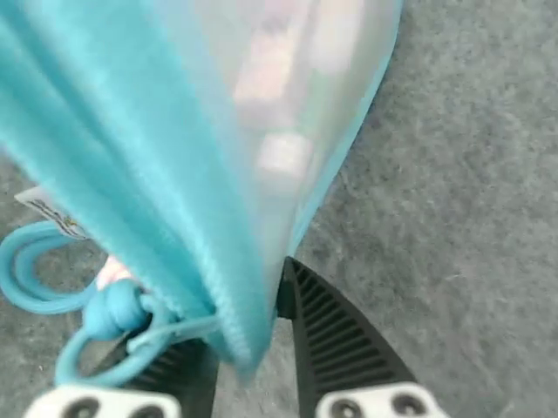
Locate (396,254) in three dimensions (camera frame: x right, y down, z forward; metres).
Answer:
(0.061, 0.026, 0.221)

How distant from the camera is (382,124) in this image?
227 mm

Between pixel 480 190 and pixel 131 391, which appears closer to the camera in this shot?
pixel 131 391

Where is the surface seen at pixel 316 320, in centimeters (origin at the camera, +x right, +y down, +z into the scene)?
(0.8, 2.9, 10.3)

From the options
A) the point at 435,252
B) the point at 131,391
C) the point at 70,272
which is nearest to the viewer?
the point at 131,391

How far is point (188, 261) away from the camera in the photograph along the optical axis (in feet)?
0.30

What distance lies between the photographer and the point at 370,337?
0.10 metres

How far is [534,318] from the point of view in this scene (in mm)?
231

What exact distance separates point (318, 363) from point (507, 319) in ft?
0.61

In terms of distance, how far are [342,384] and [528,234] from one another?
203 mm

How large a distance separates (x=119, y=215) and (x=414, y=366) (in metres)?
0.19

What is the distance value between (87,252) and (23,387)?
0.07 meters

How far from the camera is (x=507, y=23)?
0.25 meters

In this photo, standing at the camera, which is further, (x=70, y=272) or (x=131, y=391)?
(x=70, y=272)

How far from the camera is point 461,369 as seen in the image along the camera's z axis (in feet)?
0.73

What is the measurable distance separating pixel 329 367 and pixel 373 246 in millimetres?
138

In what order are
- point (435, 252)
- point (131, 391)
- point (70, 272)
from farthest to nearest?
point (435, 252) → point (70, 272) → point (131, 391)

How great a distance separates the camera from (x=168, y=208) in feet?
0.28

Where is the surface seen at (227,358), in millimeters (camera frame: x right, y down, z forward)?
(-16, 40, 105)

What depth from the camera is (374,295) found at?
0.22 meters

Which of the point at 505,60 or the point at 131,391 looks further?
the point at 505,60

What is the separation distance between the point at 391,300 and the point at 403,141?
0.09 metres

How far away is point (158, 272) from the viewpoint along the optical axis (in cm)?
8.8
